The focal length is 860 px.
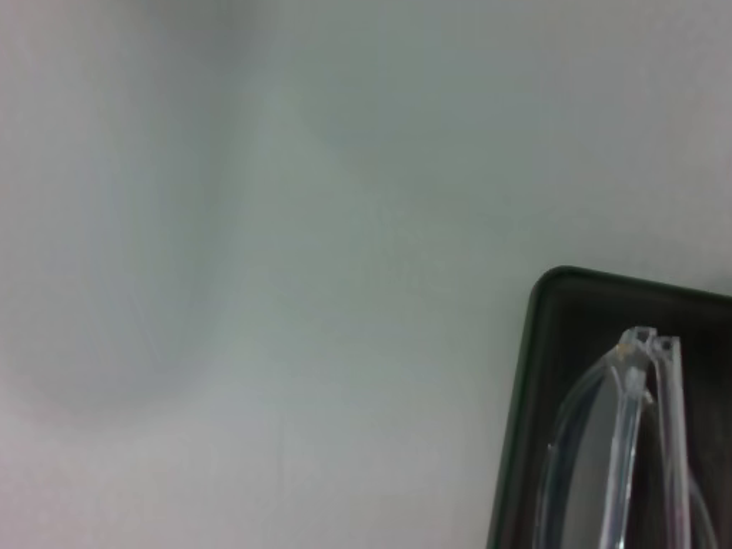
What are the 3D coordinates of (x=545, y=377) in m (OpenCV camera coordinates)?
(0.054, 0.031, 0.261)

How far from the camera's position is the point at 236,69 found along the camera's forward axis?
28.5 cm

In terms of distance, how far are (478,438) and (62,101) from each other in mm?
172

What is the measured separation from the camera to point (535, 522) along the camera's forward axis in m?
0.255

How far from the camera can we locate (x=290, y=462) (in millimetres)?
260

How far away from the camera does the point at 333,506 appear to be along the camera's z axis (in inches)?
10.14

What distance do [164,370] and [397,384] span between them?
0.235 feet

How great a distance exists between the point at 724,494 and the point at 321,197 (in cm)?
14.9

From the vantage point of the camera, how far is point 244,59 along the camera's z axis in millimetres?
286

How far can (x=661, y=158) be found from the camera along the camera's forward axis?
0.277 meters

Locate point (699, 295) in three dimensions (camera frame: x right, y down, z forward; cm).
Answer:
(10.2, 0.6, 26.6)

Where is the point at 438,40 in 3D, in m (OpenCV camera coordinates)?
(0.024, -0.078, 0.286)

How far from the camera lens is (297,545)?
10.06 inches

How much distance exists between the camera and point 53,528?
0.258 m

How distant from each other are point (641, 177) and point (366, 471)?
0.414ft

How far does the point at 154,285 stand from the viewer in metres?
0.272

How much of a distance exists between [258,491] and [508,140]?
0.134 metres

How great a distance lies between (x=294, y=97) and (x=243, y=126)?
19 mm
